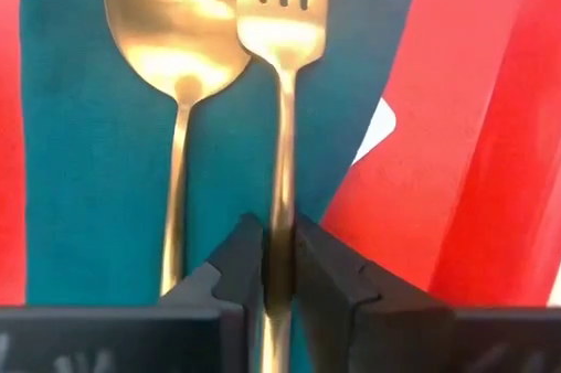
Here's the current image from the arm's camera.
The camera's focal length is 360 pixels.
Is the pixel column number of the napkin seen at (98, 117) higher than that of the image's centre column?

no

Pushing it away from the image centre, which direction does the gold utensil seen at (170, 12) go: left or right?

left

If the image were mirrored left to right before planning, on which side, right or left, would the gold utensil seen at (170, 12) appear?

right

